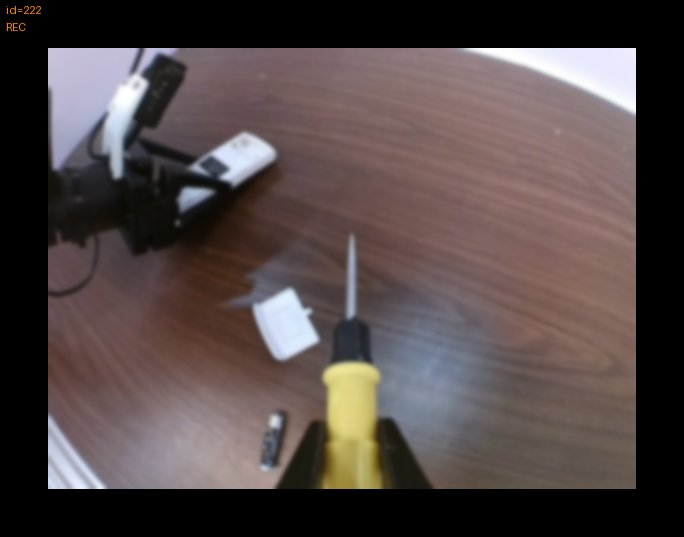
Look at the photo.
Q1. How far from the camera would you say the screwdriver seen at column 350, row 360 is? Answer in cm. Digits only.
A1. 9.5

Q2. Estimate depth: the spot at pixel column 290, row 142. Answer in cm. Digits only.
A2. 31.8

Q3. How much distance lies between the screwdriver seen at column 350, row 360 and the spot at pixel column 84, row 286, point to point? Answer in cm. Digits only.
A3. 34.7

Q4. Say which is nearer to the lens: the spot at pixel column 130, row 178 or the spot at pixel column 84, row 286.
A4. spot at pixel column 130, row 178

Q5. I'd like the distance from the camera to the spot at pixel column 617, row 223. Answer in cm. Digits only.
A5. 23.7

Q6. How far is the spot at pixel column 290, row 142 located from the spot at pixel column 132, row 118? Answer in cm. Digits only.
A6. 17.9

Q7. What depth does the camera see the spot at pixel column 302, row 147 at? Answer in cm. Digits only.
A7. 31.1

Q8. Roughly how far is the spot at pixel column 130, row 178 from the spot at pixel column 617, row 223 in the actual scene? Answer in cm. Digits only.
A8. 43.7

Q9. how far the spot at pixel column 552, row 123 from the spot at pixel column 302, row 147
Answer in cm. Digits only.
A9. 31.1

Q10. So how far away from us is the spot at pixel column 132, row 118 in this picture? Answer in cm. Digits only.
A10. 16.5

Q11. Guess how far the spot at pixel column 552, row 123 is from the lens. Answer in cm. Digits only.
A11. 30.5

